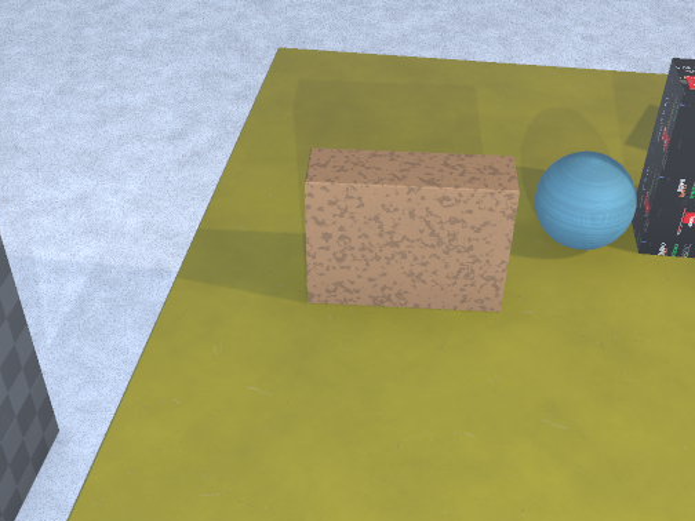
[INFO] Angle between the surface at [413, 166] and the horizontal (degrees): 0°
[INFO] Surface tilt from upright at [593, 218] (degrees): 15°
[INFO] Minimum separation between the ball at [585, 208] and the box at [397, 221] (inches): 1.6 inches
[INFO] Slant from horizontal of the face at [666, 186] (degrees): 90°
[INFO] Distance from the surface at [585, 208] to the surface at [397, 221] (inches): 5.2 inches
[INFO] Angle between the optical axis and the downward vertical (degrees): 51°
